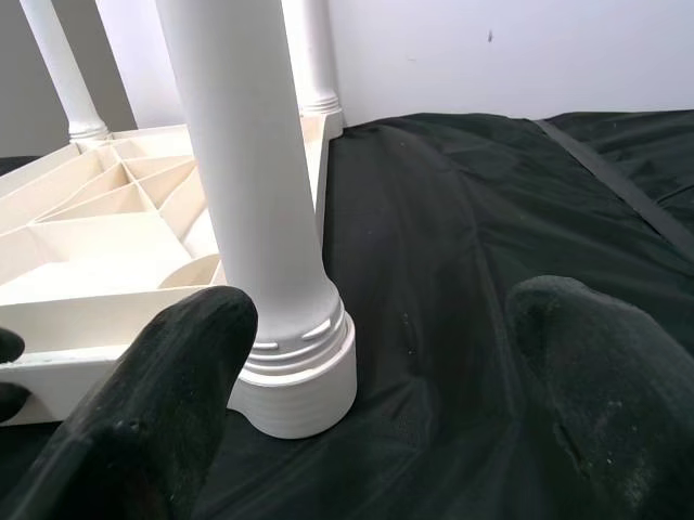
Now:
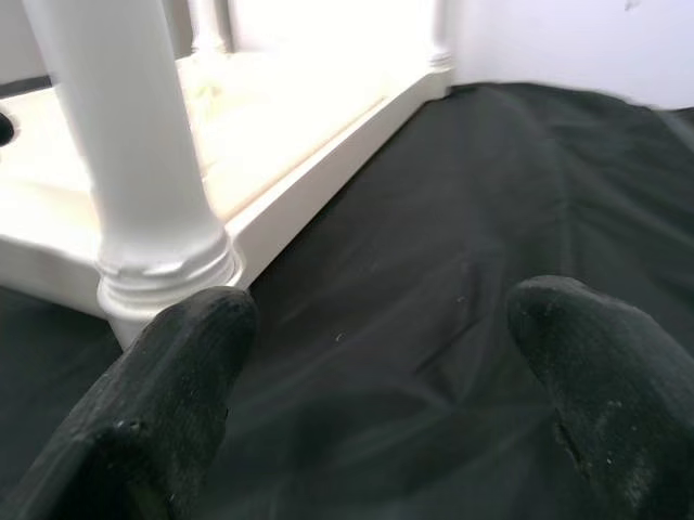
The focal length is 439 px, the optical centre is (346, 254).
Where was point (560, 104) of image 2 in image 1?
[452, 131]
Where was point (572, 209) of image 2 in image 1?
[482, 233]
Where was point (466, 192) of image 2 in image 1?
[388, 235]
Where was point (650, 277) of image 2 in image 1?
hidden
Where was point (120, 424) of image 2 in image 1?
on the gripper
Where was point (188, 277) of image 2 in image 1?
hidden
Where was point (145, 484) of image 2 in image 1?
on the gripper
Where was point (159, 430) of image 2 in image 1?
on the gripper
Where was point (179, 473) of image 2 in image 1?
on the gripper
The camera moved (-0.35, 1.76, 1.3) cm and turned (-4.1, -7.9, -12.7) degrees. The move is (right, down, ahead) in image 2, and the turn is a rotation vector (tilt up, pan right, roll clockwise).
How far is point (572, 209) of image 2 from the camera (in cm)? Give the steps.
In image 1: (482, 233)
Lens distortion: small
Without the rotation = (482, 233) rotated by (4.1, 7.9, 12.7) degrees = (557, 239)
Disparity in y = 239 - 209 = 30 px
Pixels from centre = 239 - 254 = -15 px
Depth = (focal length * move down - pixels from centre * move ahead) / disparity = (439 * 1.76 - (-15) * 1.3) / 30 = (772.64 - (-19.5)) / 30 = 792.14 / 30 = 26.4 cm
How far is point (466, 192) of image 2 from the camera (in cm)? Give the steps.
In image 1: (388, 235)
Lens distortion: small
Without the rotation = (388, 235) rotated by (4.1, 7.9, 12.7) degrees = (457, 220)
Disparity in y = 220 - 192 = 28 px
Pixels from centre = 220 - 254 = -34 px
Depth = (focal length * move down - pixels from centre * move ahead) / disparity = (439 * 1.76 - (-34) * 1.3) / 28 = (772.64 - (-44.2)) / 28 = 816.84 / 28 = 29.2 cm
